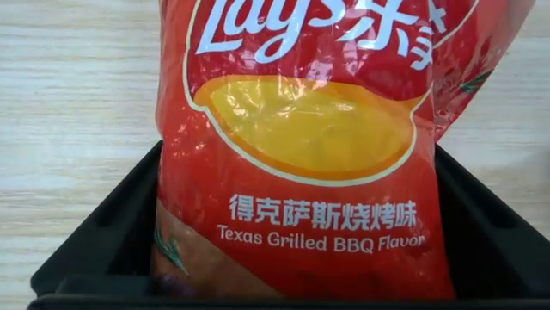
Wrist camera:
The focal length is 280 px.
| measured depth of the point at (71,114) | 146mm |
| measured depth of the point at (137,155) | 143mm |
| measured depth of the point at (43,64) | 151mm |
